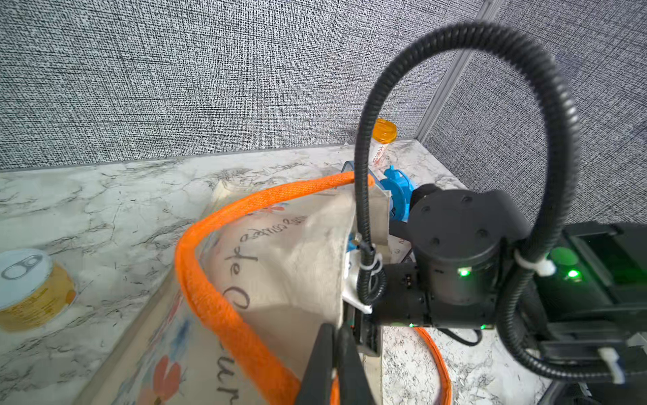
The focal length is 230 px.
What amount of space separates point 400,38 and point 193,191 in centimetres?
65.2

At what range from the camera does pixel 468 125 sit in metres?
0.780

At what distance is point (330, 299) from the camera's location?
0.106 meters

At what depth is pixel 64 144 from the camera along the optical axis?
433 millimetres

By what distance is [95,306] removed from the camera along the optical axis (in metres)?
0.309

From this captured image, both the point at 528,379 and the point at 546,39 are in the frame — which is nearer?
the point at 528,379

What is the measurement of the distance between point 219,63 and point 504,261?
22.27 inches

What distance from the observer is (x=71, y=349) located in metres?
0.277

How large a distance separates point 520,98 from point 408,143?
333 mm

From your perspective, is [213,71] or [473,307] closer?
[473,307]

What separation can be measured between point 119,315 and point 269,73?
0.504m

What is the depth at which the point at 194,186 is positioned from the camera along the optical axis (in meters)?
0.477

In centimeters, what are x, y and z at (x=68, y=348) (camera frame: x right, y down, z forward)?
(-32.2, 16.1, 27.6)

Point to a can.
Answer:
(32, 284)

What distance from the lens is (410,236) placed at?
0.144 m

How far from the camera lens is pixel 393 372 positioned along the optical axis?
35.3 centimetres

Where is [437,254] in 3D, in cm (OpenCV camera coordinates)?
(6.2, 2.6, 13.1)

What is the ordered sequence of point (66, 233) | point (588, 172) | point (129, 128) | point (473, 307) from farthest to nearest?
point (588, 172) → point (129, 128) → point (66, 233) → point (473, 307)
